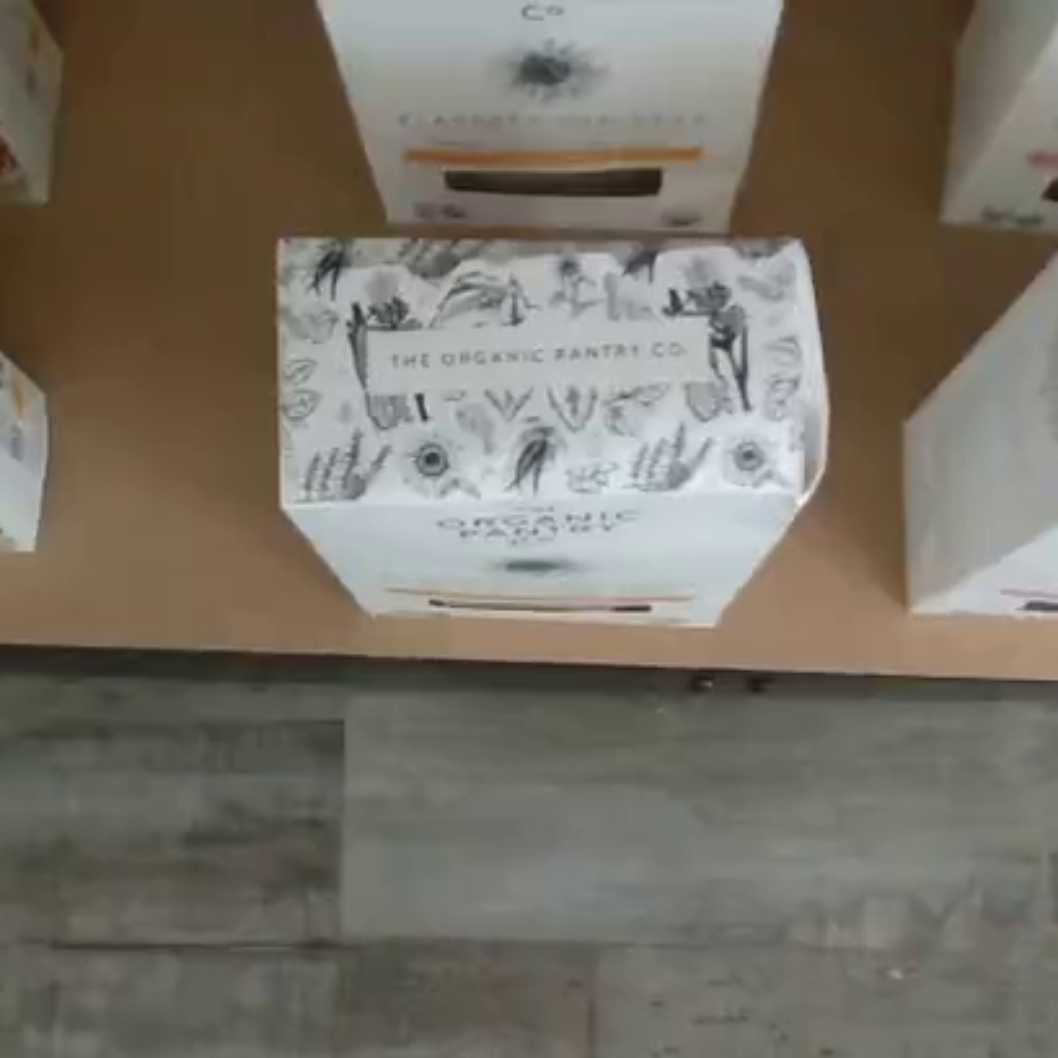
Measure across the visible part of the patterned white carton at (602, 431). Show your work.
Actual size ≈ 12.3 cm
Edge pixels: (282, 430), (825, 433)
Apparent size = sqrt((825 - 282)^2 + (433 - 430)^2) = 543 px
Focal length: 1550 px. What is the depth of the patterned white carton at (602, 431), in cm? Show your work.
Depth = focal length * actual size / apparent size = 1550 * 12.3 / 543 = 35.1 cm
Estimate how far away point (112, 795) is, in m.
0.609
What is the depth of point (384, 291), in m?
0.357
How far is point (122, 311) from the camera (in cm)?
55.6
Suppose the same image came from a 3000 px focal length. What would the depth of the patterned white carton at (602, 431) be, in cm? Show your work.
Depth = focal length * actual size / apparent size = 3000 * 12.3 / 543 = 68.0 cm
